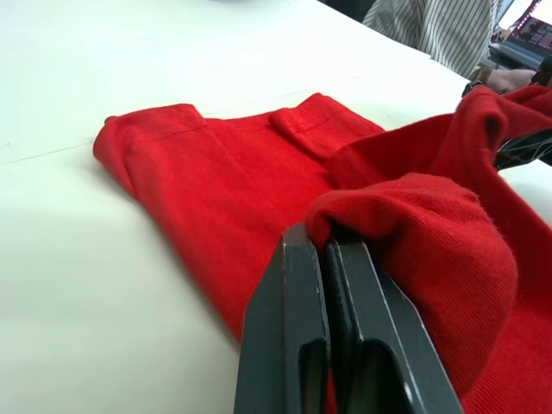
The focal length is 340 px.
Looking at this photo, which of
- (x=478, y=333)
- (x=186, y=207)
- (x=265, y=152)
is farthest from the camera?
(x=265, y=152)

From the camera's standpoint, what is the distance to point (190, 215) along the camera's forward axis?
14.9cm

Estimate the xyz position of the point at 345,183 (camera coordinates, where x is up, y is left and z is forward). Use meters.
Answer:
(0.014, -0.043, 0.211)

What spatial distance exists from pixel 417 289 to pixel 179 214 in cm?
10.7

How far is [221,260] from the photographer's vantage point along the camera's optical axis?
0.442ft

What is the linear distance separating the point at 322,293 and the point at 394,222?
0.072 feet

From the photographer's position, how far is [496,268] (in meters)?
0.065

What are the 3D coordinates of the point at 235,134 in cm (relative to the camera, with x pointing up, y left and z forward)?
(4.6, 2.6, 21.9)

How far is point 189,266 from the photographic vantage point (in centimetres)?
14.0

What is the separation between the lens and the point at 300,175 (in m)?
0.208

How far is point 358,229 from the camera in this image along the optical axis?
0.245 feet

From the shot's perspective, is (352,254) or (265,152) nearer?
(352,254)

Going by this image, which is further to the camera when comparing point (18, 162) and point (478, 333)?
point (18, 162)

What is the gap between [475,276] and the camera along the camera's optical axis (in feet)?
0.211

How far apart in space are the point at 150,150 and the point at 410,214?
5.58 inches

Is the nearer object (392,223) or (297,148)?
(392,223)

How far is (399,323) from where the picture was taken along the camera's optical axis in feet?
0.197

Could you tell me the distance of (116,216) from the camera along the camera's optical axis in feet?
0.522

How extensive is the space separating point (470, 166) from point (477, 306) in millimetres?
98

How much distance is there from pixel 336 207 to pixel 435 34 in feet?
3.623

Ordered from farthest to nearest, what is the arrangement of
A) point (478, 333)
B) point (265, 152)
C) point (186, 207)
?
point (265, 152)
point (186, 207)
point (478, 333)

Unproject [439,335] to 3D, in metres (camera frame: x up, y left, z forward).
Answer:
(-0.025, -0.031, 0.065)
